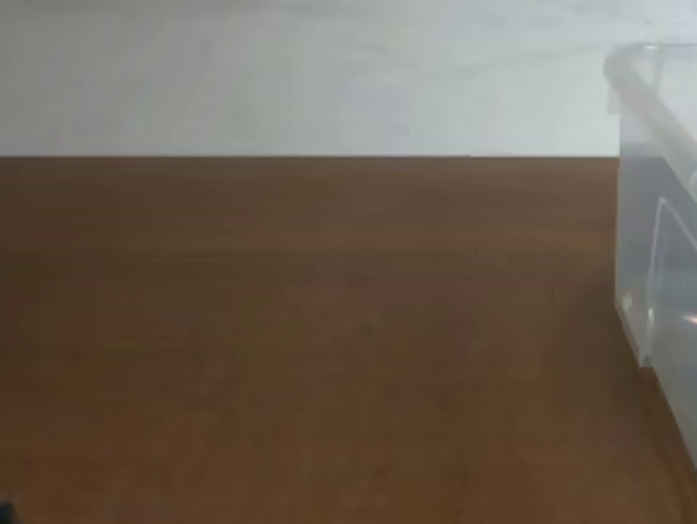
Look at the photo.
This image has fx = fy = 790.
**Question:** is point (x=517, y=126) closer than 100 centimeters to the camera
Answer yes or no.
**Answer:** yes

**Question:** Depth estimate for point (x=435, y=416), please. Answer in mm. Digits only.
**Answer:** 363

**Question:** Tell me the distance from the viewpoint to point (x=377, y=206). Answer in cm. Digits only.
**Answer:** 55.2

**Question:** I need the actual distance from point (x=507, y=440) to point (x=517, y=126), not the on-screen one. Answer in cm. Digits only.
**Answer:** 32.5

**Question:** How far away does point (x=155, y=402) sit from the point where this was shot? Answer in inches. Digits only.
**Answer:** 15.2

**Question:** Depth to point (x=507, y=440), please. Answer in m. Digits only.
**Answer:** 0.346

